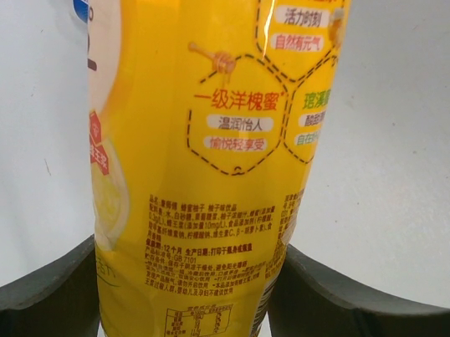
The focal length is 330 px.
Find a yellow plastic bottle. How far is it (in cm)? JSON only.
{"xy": [205, 132], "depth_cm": 6.8}
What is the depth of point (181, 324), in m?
0.09
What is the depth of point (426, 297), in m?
0.25
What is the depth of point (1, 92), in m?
0.47
